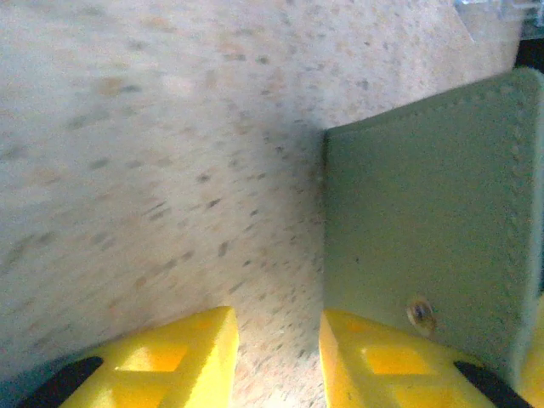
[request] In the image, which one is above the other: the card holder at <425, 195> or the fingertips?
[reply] the card holder at <425, 195>
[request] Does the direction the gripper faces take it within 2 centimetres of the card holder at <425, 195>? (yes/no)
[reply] no
